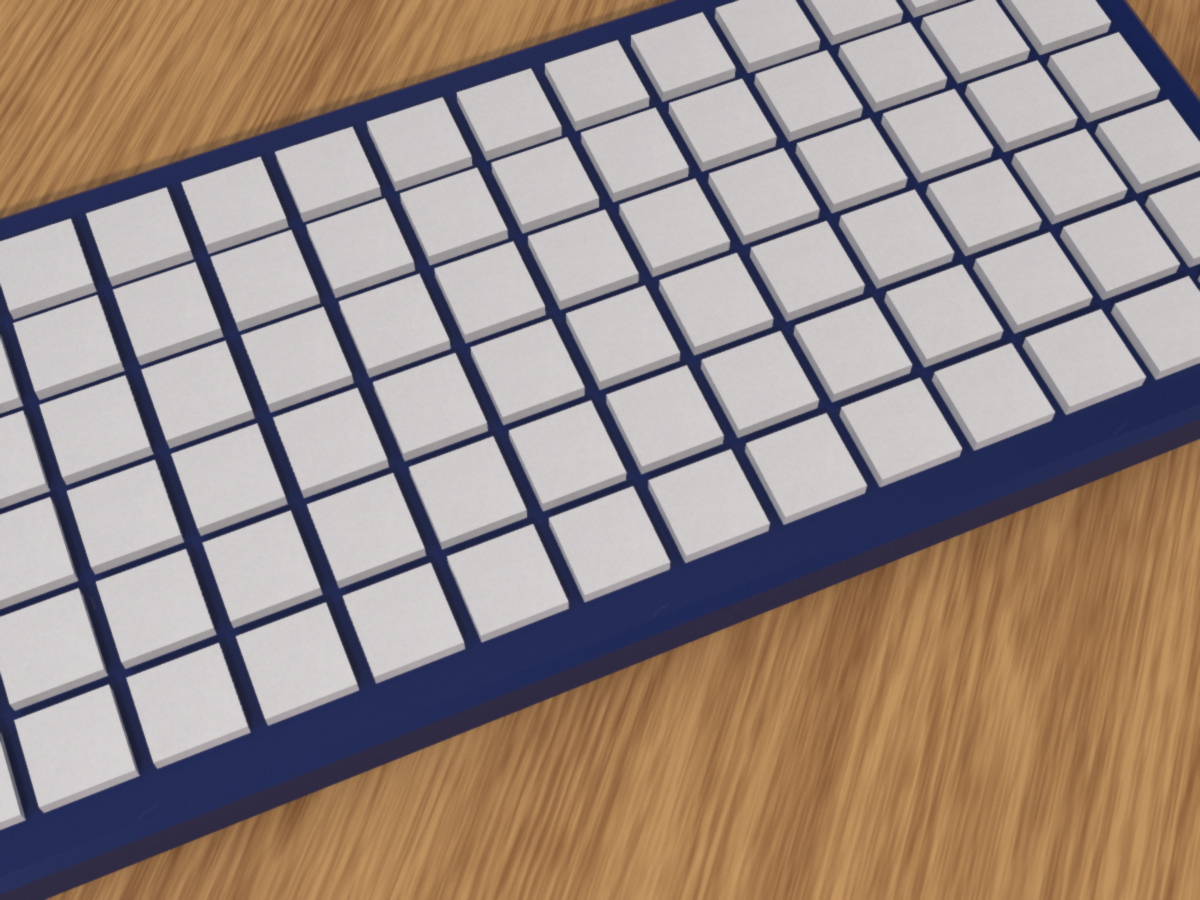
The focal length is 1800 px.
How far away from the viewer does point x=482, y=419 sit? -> 32.3 centimetres
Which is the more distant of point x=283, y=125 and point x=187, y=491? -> point x=283, y=125
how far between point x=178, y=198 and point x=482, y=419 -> 8.0 centimetres
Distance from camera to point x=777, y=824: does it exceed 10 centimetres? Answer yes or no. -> yes
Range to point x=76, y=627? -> 30.3 centimetres
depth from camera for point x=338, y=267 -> 33.9 centimetres
